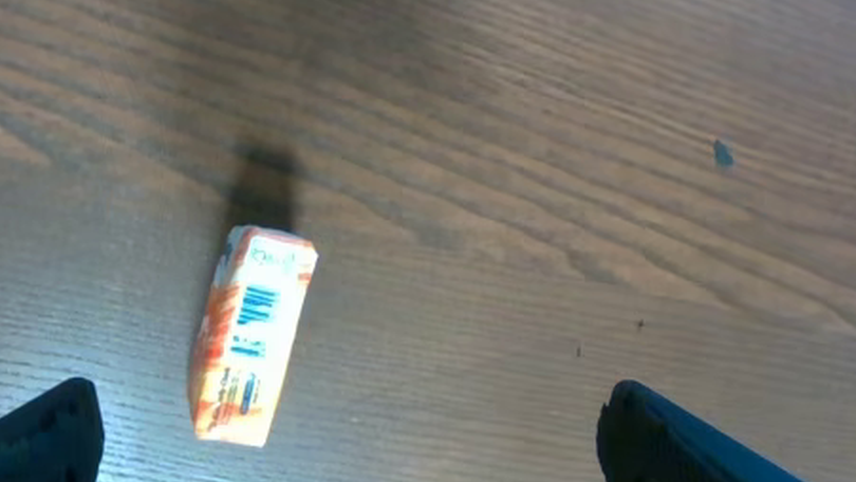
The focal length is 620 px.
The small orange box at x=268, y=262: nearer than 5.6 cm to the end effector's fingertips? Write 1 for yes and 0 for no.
0
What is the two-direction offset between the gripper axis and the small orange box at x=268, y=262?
left by 2.7 cm; down by 4.4 cm
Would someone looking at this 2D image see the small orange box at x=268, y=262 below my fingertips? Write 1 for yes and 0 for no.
0
